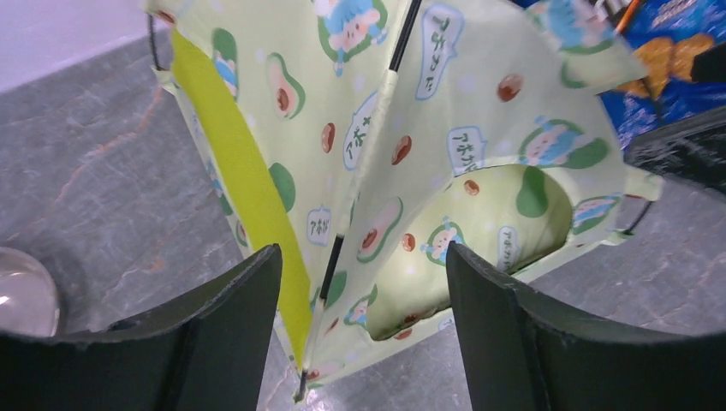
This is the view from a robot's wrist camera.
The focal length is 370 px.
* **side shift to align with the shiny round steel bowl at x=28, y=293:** 33.8 centimetres left
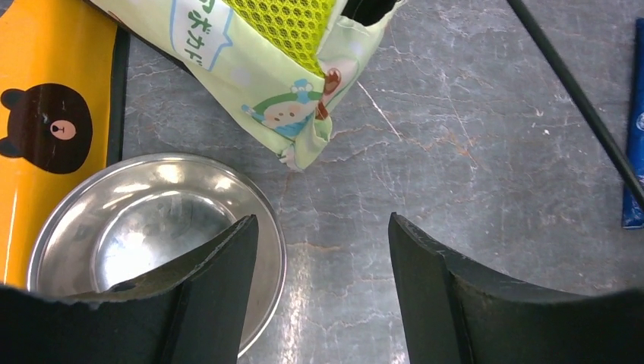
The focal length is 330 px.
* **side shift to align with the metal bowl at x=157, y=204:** 11.6 centimetres left
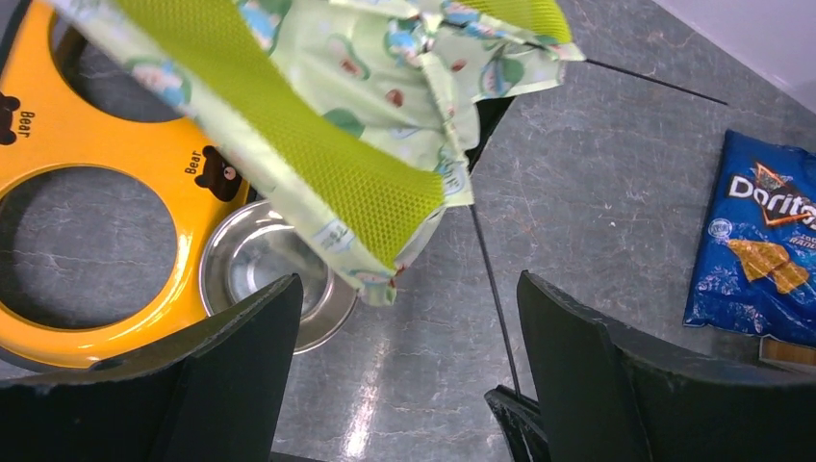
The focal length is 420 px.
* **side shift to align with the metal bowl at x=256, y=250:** 14.7 centimetres left
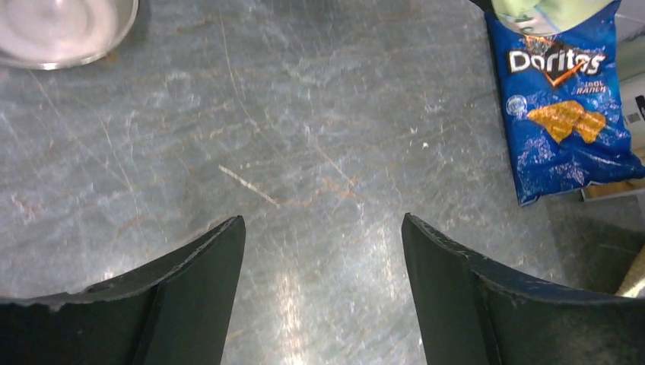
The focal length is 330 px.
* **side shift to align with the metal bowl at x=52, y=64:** 22.3 centimetres left
